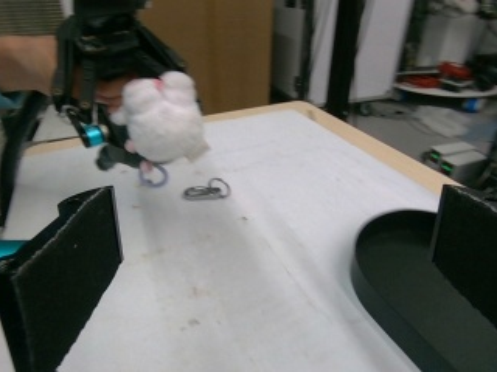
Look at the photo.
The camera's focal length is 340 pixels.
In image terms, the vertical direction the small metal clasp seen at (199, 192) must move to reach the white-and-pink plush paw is up.
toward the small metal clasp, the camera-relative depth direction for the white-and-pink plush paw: farther
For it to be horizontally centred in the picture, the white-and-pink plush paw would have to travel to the right.
